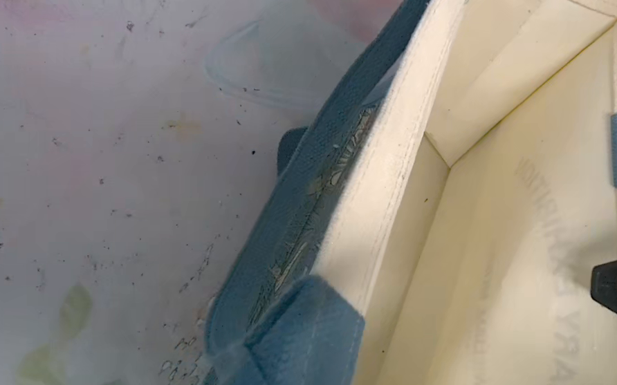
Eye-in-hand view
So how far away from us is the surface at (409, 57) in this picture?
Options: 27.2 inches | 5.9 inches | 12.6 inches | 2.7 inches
5.9 inches
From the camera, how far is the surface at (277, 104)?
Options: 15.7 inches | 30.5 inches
15.7 inches
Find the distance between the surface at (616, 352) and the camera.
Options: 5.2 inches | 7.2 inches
7.2 inches
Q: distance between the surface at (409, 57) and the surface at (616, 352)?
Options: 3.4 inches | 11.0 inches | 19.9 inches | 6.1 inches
6.1 inches
